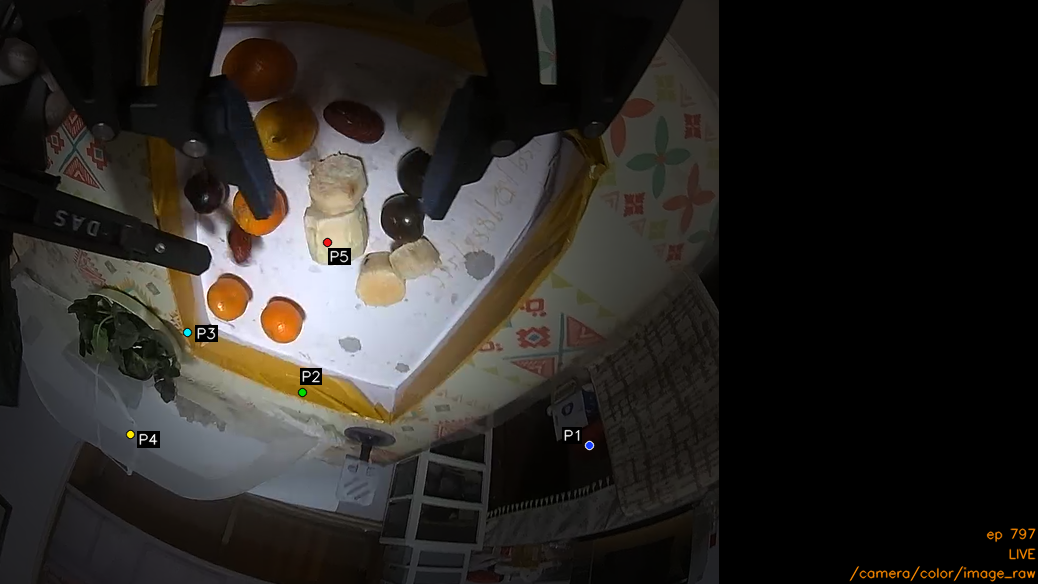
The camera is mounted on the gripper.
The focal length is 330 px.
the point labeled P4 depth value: 47.8 centimetres
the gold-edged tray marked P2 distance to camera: 33.0 centimetres
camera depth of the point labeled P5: 18.4 centimetres
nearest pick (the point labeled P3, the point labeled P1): The point labeled P3
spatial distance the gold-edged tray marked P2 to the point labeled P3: 13.5 centimetres
